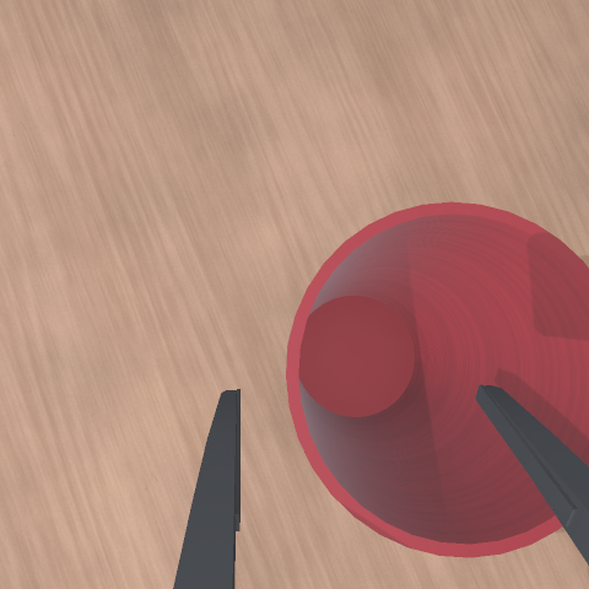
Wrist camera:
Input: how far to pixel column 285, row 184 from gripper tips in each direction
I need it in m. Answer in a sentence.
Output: The TCP reaches pixel column 285, row 184 after a tool-frame translation of 0.012 m to the left, 0.031 m up and 0.109 m forward.
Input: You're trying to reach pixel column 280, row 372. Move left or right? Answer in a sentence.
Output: With respect to the fingers, pixel column 280, row 372 is located on the left.
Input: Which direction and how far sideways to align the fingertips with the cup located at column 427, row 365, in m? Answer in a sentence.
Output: To line the gripper up with the cup located at column 427, row 365, it needs to move 0.045 m to the right.
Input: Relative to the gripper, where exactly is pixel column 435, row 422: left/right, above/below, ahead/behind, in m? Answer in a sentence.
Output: The gripper-frame move from the fingertips to pixel column 435, row 422 is 0.039 m to the right, 0.037 m down and 0.029 m forward.
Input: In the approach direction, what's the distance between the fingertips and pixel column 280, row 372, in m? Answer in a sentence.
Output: Ignoring sideways offset, pixel column 280, row 372 is ahead of the fingertips along the gripper's pointing direction by 0.064 m.
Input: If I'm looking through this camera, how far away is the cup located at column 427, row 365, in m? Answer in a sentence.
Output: The estimated depth of the cup located at column 427, row 365 from the camera is 0.183 m.
